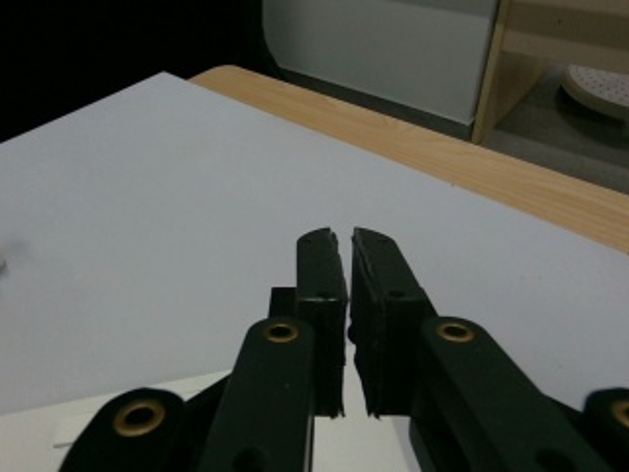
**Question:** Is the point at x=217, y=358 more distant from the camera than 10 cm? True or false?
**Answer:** True

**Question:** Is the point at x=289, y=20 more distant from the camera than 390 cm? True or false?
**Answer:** False

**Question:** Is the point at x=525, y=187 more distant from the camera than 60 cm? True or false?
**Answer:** False

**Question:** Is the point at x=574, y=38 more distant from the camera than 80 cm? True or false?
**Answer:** True

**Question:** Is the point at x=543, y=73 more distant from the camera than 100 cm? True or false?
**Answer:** True

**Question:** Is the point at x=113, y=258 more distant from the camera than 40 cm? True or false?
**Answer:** False

